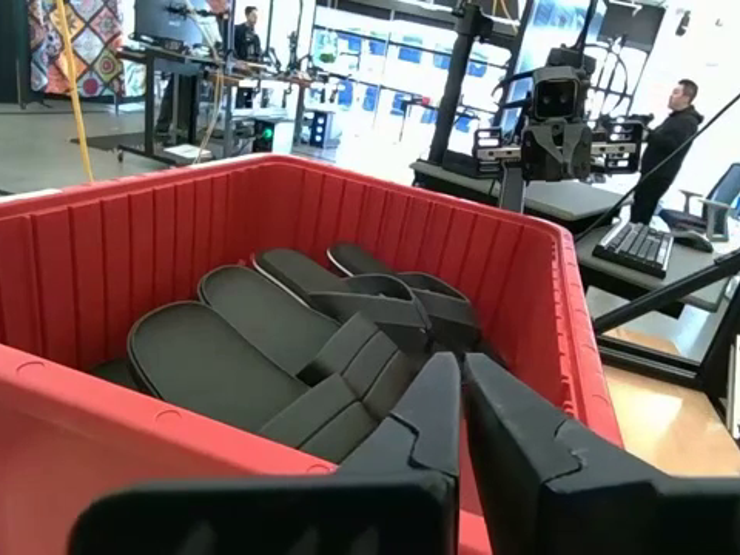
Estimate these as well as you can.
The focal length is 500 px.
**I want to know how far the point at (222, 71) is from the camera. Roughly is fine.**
Approximately 152 inches

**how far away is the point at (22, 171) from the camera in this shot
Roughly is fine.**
Approximately 134 inches

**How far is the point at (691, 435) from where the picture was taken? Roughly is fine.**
Approximately 24 inches

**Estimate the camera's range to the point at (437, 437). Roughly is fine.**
Approximately 3 inches

